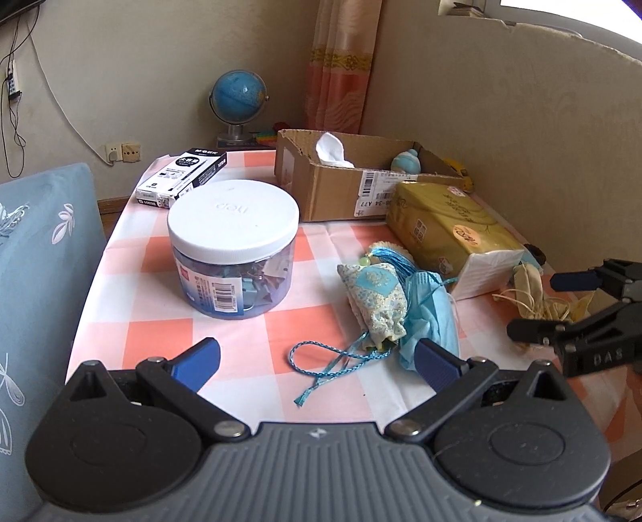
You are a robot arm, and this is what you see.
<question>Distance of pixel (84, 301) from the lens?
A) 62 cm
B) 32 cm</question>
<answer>A)</answer>
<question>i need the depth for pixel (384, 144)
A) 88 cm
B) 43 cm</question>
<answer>B)</answer>
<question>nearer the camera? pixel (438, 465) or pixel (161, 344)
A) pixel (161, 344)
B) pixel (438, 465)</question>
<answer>B)</answer>
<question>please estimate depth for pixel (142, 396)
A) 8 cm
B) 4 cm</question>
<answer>A)</answer>
